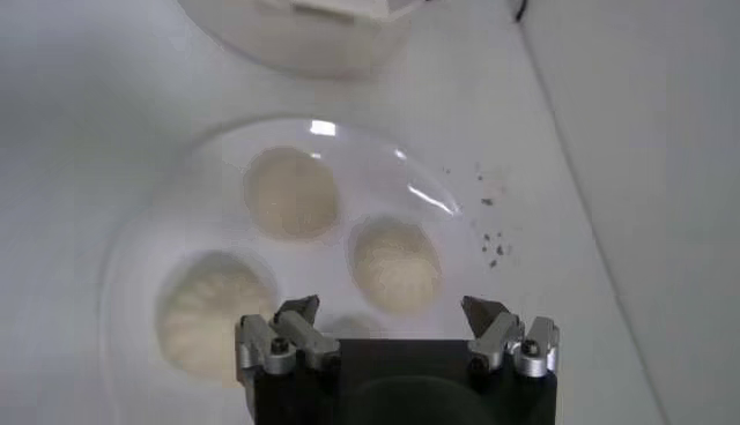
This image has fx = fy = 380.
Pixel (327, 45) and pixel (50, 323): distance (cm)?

About 33.2 cm

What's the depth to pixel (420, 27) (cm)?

About 45.0 cm

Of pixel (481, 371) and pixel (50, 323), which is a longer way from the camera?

Pixel (50, 323)

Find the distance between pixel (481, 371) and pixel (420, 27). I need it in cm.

About 41.6 cm

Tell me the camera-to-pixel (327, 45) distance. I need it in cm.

About 38.7 cm

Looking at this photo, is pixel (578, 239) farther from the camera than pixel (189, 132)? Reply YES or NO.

YES

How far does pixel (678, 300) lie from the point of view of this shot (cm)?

About 38.7 cm

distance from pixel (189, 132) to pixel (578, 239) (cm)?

About 42.6 cm

